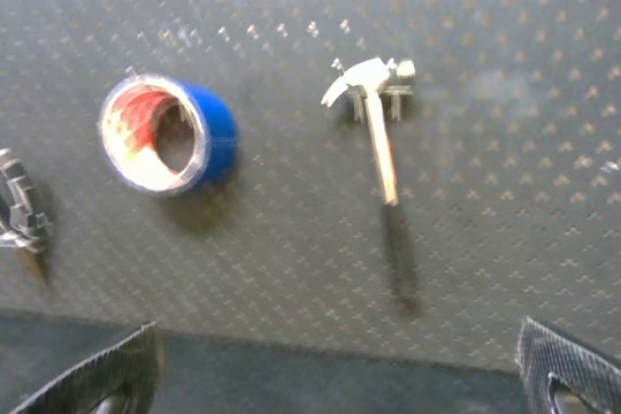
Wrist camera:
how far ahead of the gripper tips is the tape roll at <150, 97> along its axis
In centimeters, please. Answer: approximately 23.2 centimeters
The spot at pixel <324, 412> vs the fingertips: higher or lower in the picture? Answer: lower
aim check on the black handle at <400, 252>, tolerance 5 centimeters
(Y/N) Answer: N
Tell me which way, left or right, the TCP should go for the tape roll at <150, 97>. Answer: left
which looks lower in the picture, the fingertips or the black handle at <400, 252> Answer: the fingertips
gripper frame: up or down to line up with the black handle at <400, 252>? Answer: down
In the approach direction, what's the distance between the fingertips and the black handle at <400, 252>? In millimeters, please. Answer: approximately 194 millimeters
